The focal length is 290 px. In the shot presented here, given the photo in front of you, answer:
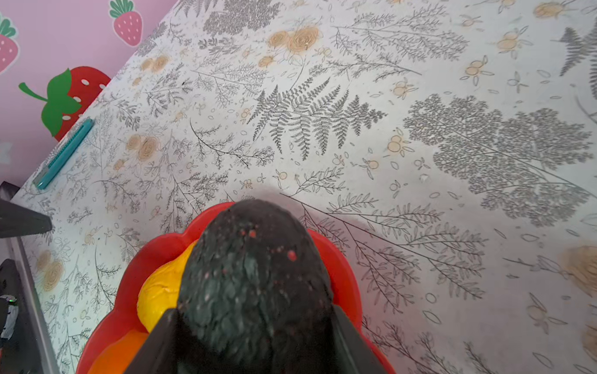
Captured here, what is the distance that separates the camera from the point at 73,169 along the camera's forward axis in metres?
0.443

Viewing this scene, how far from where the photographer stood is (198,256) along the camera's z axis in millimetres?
88

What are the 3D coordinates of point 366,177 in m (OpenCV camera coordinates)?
(0.059, -0.009, 0.278)

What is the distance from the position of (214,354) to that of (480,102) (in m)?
0.285

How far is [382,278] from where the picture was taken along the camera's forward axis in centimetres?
24.1

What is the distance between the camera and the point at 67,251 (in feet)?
1.210

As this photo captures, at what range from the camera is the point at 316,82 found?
0.343 metres

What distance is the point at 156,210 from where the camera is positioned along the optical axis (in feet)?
1.130

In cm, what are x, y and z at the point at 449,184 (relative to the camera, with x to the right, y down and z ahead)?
(11.8, -0.3, 25.4)

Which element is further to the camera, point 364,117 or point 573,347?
point 364,117

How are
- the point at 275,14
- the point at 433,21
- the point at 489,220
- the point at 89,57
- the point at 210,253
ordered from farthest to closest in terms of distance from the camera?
the point at 89,57, the point at 275,14, the point at 433,21, the point at 489,220, the point at 210,253

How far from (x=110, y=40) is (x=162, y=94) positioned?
25.0cm

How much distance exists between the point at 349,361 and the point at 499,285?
185mm

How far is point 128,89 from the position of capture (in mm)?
485

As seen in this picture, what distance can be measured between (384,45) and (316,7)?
0.131 m

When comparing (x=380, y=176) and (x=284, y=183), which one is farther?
(x=284, y=183)

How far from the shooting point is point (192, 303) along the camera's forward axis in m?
0.084

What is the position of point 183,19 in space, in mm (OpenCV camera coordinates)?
(-225, -307, 520)

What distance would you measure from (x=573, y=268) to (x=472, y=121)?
115 millimetres

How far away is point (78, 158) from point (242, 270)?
52.8 centimetres

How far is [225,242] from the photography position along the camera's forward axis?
0.278 ft

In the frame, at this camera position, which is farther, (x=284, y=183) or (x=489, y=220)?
(x=284, y=183)

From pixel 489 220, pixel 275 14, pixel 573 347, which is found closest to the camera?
pixel 573 347
